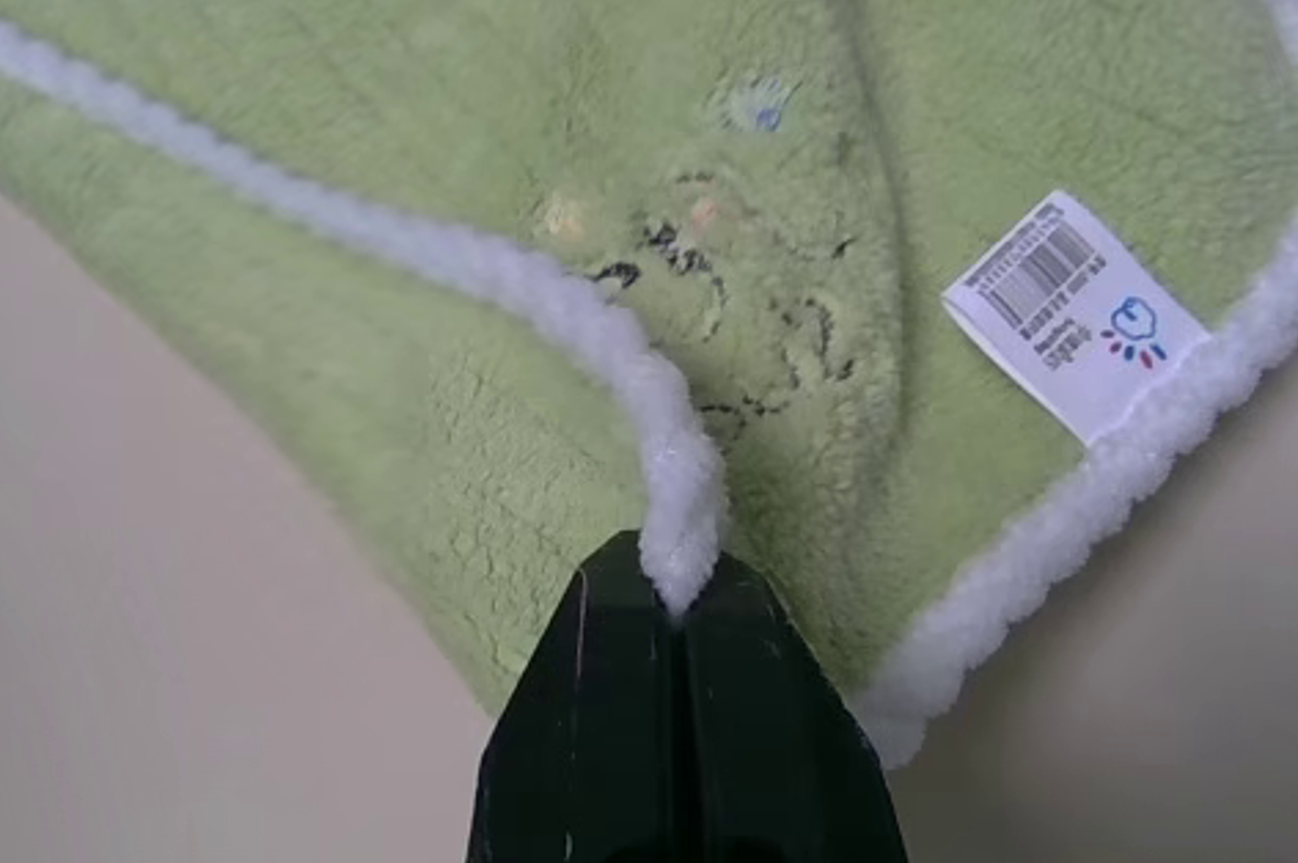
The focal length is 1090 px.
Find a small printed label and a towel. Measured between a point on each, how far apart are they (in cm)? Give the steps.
Small printed label: at (1060, 303), depth ≈ 16.9 cm
Towel: at (405, 111), depth ≈ 18.6 cm
Difference in the image plane ≈ 11.0 cm
Depth difference = 18.6 - 16.9 = 1.7 cm
Straight-line distance = √(difference in the image plane² + depth difference²) = √(11.0² + 1.7²) = 11.1 cm
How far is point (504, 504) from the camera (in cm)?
16.6
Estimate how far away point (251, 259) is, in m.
0.19
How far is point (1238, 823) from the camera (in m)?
0.16
